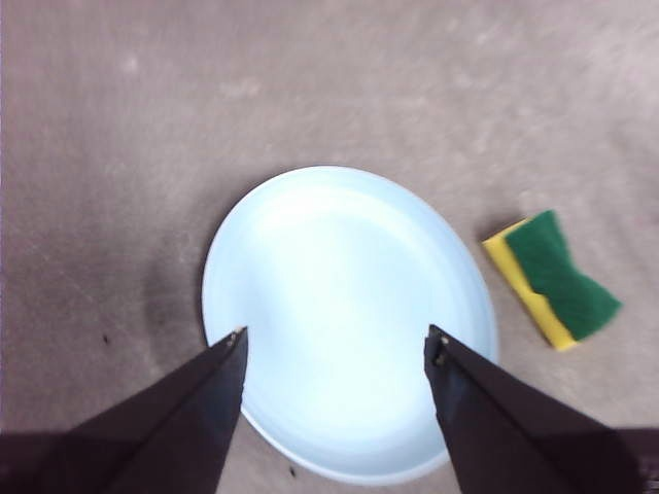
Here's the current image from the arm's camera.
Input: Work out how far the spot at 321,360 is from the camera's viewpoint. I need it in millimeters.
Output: 294 millimeters
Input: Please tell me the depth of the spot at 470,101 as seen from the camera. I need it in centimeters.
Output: 48.3 centimeters
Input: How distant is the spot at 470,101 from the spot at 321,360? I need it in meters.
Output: 0.326 meters
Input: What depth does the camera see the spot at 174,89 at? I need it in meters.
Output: 0.342 meters
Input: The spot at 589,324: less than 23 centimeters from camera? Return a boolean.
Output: false
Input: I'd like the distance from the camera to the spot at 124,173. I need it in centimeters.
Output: 29.9 centimeters
